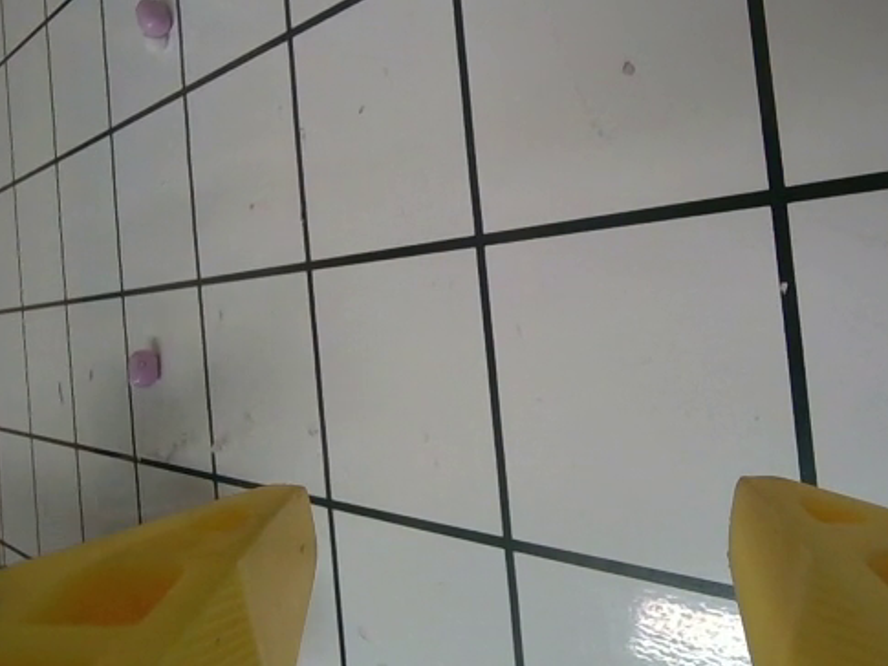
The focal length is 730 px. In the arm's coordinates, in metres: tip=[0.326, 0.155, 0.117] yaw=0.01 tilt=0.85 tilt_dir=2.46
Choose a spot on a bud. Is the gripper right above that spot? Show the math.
Bud: at (151, 15)
Where the gripper would land: (811, 402)
Error right in the picture ≈ -0.321 m
Error up in the picture ≈ 0.173 m
Picture right, in the arm's axes = (cos(yaw), sin(yaw)) = (cos(0.01), sin(0.01)) = (1.000, 0.010)
Picture up, in the arm's axes = (-sin(yaw), cos(yaw)) = (-0.010, 1.000)
Move = error right × picture right + error up × picture up = -0.321 × (1.000, 0.010) + 0.173 × (-0.010, 1.000) = (-0.323, 0.170) m
Goal = tip + move = (0.326, 0.155) + (-0.323, 0.170) = (0.003, 0.325) m
Length of the move = √((-0.323)² + 0.170²) = 0.365 m
Lined up (within 0.02 m)? 0.365 ≥ 0.02, so no
